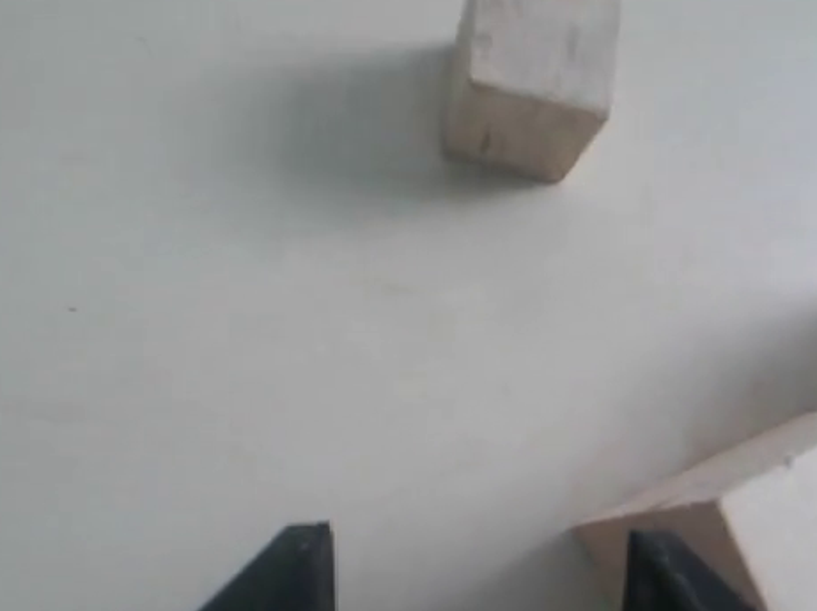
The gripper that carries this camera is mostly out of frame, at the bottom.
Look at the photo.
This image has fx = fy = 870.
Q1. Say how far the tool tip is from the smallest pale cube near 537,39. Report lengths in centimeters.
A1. 15.7 centimetres

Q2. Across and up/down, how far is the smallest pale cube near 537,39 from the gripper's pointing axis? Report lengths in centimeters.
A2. 1.3 centimetres to the right, 7.0 centimetres up

